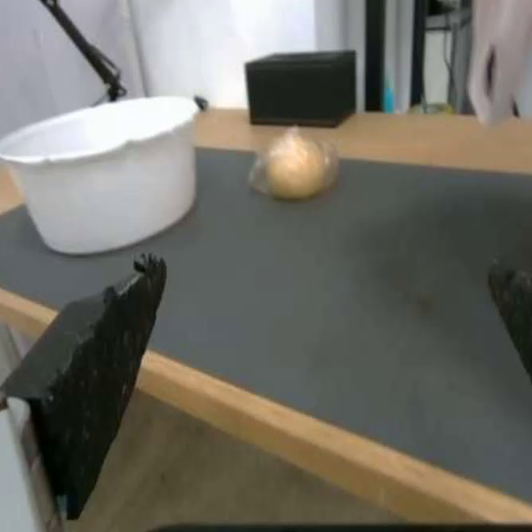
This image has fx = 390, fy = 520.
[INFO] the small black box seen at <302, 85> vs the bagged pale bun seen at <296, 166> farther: The small black box.
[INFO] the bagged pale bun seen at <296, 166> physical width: 0.094 m.
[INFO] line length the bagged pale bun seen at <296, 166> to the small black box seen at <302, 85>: 0.309 m.
